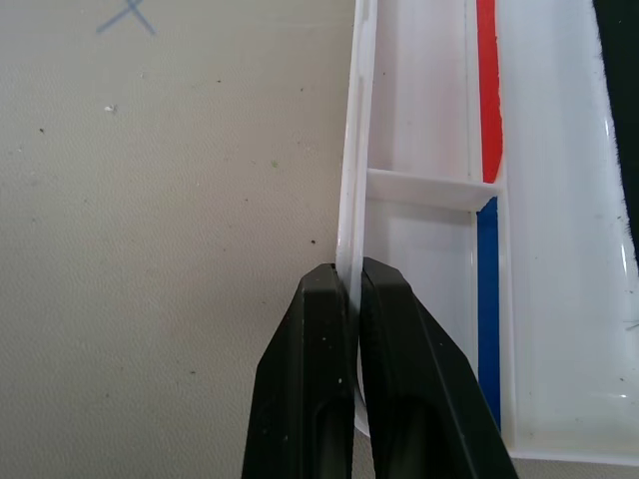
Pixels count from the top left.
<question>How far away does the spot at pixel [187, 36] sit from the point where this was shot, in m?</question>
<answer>0.126 meters</answer>
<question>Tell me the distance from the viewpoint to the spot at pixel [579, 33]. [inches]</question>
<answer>5.0 inches</answer>
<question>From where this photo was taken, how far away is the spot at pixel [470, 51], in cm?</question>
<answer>12.7 centimeters</answer>
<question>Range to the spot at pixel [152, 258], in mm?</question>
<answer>106 millimeters</answer>
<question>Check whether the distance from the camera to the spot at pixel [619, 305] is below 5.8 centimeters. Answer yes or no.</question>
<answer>No</answer>
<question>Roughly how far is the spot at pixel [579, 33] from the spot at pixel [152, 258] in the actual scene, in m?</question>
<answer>0.151 meters</answer>
